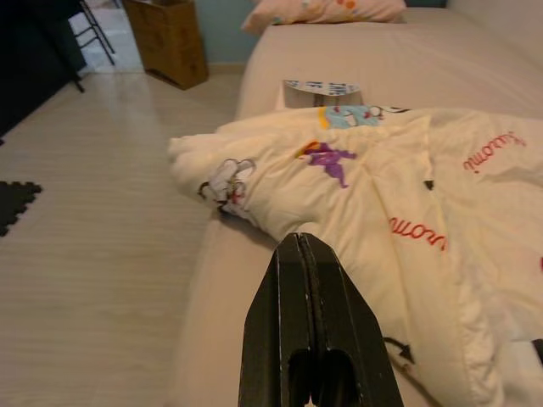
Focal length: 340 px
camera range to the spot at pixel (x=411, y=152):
22 in
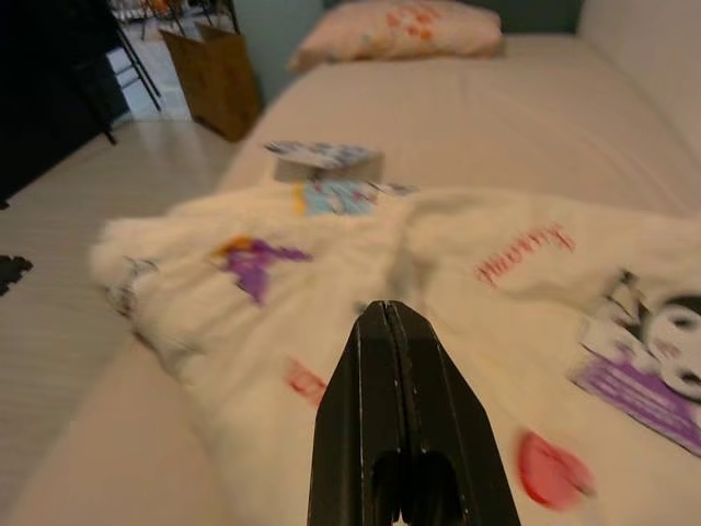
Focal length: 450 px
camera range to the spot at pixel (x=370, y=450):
3 in
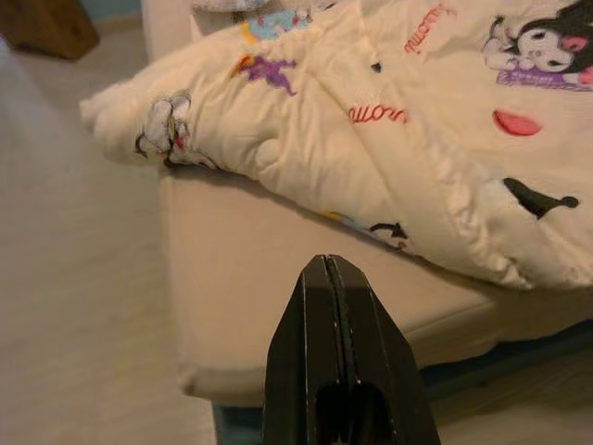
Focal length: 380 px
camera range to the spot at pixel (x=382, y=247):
19 in
